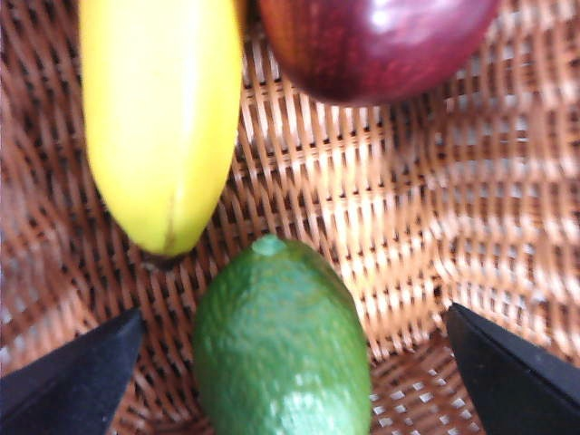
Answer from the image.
[request] Report the depth value at the avocado seen at (282, 343). Roughly is fine.
[reply] Approximately 11 cm.
[request] depth from camera for the yellow banana seen at (160, 117)
Roughly is fine.
[reply] It's 10 cm away.
[request] Which is farther from the spot the photo was taken from, the dark red apple seen at (377, 41) or the wicker basket seen at (381, 236)?
[reply] The wicker basket sits farther back.
[request] Okay, the spot at (293, 257) versus the spot at (496, 256): which one's closer to the camera?
[reply] The spot at (293, 257).
[request] How far away from the viewer does the spot at (406, 169) sit? Roughly is fine.
[reply] Somewhere near 16 cm.
[request] The spot at (496, 256) and the yellow banana seen at (160, 117): distance? Roughly is fine.
[reply] roughly 12 cm
[request] whats closer to the camera the spot at (439, 387) or the spot at (319, 277)
[reply] The spot at (319, 277) is nearer the lens.
[request] Is the spot at (22, 245) in excess of 22 cm from the lens?
[reply] no
